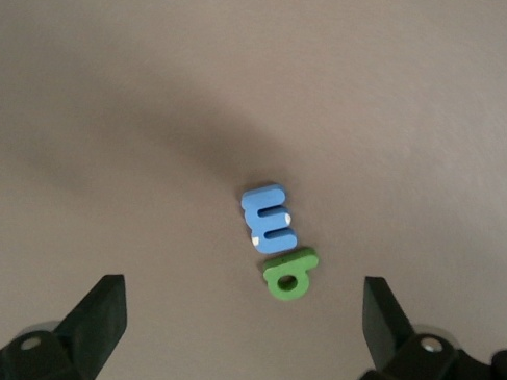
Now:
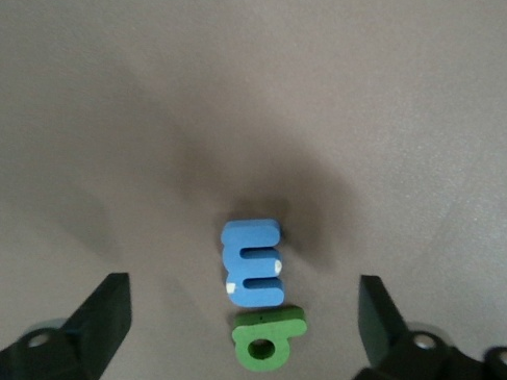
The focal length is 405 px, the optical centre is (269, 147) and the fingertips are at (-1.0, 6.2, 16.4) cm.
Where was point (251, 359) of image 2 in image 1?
[281, 292]
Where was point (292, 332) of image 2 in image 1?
[308, 266]
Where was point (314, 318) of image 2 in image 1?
[323, 253]
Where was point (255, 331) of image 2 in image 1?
[280, 270]
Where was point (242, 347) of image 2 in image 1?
[272, 284]
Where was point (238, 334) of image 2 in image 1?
[268, 275]
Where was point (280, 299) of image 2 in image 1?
[294, 242]
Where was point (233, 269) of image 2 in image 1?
[255, 226]
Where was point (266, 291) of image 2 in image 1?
[283, 239]
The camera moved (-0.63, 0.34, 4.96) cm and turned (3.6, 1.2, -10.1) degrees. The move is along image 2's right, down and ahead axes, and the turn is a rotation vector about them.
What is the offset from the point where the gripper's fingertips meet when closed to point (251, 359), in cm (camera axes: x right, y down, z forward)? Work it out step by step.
Same point in image 1: (281, 292)
Lens distortion: small
With the camera's turn undone = (281, 292) rotated by (-3.6, -1.2, 10.1) degrees = (244, 320)
Shift in y = 320 − 359 = -39 px
Pixels from centre = 320 − 147 = 173 px
Depth = (focal length × move down − pixels from centre × move ahead) ÷ shift = (405 × 0.34 − 173 × 4.96) ÷ (-39) = (137.7 − 858.08) ÷ (-39) = -720.38 ÷ (-39) = 18.5 cm
Right of the camera = (x − centre x) × depth ÷ focal length = (251 − 269) × 18.5 ÷ 405 = -0.8 cm
Down from the camera = (y − centre y) × depth ÷ focal length = (359 − 147) × 18.5 ÷ 405 = 9.7 cm
Offset = (right, down, depth) − fingertips = (-0.8, 9.7, 18.5) − (-1.0, 6.2, 16.4) = (0.2, 3.5, 2.1) cm
Between the fingers? no
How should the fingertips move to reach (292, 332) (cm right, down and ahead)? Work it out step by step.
Same point in image 1: (308, 266)
Lens distortion: small
With the camera's turn undone = (308, 266) rotated by (-3.6, -1.2, 10.1) degrees = (276, 298)
Shift in y = 298 − 332 = -34 px
Pixels from centre = 298 − 147 = 151 px
Depth = (focal length × move down − pixels from centre × move ahead) ÷ shift = (405 × 0.34 − 151 × 4.96) ÷ (-34) = (137.7 − 748.96) ÷ (-34) = -611.26 ÷ (-34) = 18.0 cm
Right of the camera = (x − centre x) × depth ÷ focal length = (292 − 269) × 18.0 ÷ 405 = 1.0 cm
Down from the camera = (y − centre y) × depth ÷ focal length = (332 − 147) × 18.0 ÷ 405 = 8.2 cm
Offset = (right, down, depth) − fingertips = (1.0, 8.2, 18.0) − (-1.0, 6.2, 16.4) = (2.0, 2.0, 1.6) cm
Between the fingers? no
